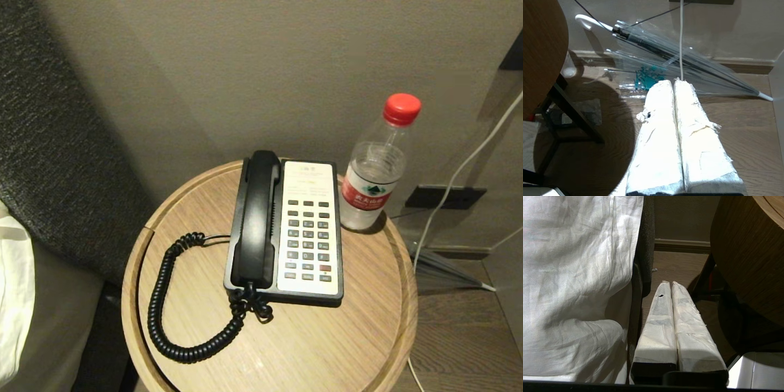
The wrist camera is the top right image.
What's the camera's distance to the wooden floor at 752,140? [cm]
~75.6 cm
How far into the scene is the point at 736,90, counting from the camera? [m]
~0.793 m
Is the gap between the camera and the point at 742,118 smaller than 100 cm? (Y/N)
Y
